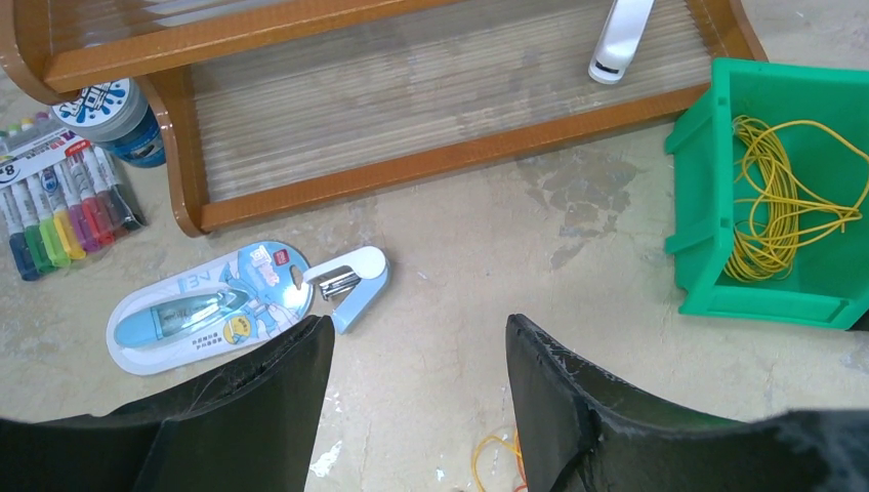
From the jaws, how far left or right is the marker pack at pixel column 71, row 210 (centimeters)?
30.1 centimeters to the left

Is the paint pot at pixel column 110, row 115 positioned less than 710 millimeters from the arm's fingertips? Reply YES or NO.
YES

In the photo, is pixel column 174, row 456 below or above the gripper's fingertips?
below

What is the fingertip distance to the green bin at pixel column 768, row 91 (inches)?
13.5 inches

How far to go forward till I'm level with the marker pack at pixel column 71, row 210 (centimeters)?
18.8 centimeters

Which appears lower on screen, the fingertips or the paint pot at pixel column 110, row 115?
the fingertips

